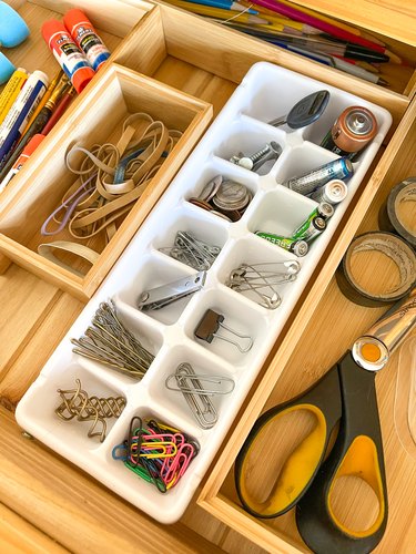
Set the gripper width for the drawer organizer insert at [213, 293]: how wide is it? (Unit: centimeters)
~9.9 cm
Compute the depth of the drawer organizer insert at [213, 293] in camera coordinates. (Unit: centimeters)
~43.7 cm
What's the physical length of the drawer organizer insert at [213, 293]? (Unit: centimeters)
~26.0 cm
